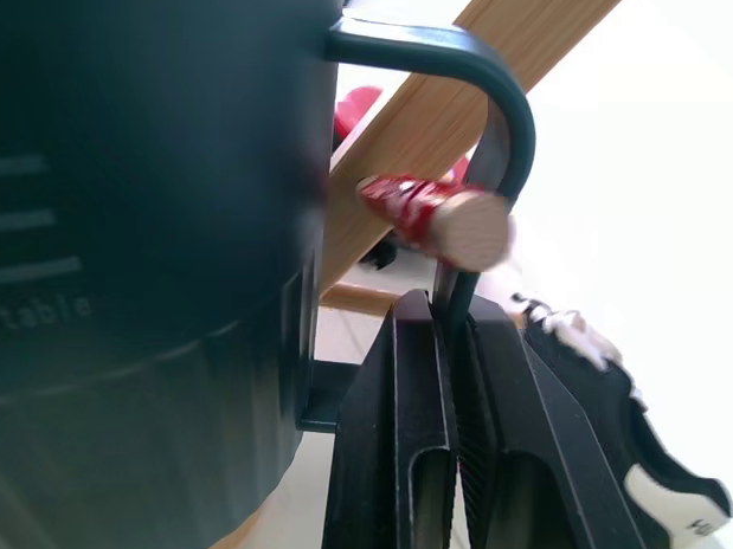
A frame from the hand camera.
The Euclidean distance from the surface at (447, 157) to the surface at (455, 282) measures 48 mm.
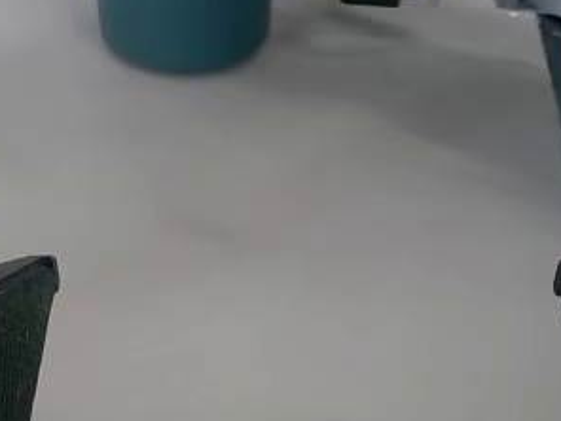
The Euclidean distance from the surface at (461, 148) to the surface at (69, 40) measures 172 mm.
